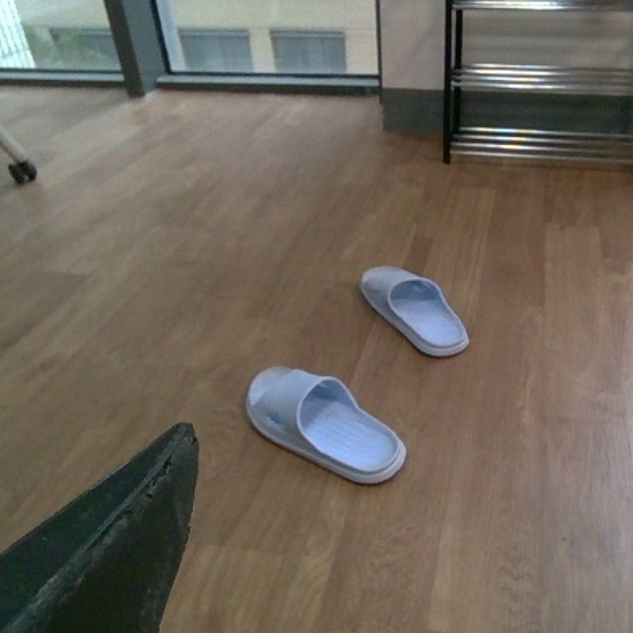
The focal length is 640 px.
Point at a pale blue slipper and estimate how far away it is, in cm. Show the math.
Location: (305, 412)
Endpoints: (309, 460), (345, 387)
Apparent span = sqrt((345 - 309)^2 + (460 - 387)^2) = 81 px
True span ≈ 10.4 cm
Distance = focal length * true span / apparent span = 640 * 10.4 / 81 = 82.2 cm
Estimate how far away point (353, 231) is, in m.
1.301
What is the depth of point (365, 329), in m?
1.017
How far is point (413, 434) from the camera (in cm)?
82.5
